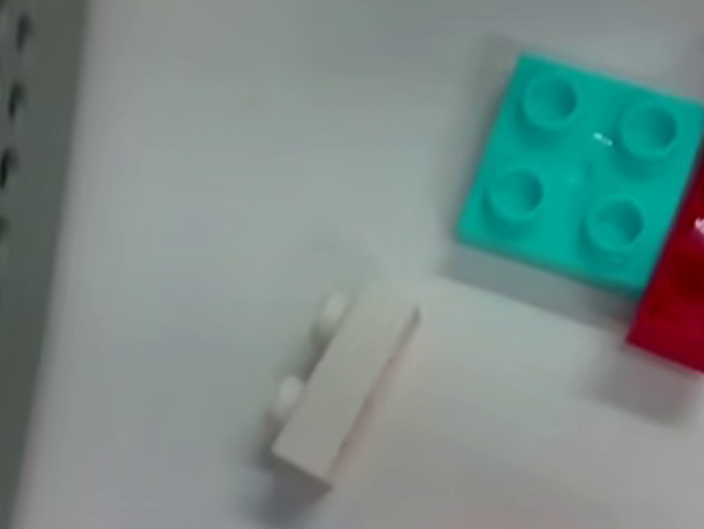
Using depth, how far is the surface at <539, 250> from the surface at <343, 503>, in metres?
Around 0.052 metres

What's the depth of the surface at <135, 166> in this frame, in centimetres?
Around 21.7 centimetres

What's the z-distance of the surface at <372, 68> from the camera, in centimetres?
Around 21.6 centimetres

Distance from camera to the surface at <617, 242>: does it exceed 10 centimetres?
Yes

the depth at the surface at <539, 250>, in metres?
Around 0.198 metres

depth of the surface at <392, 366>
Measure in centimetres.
Around 20.3 centimetres

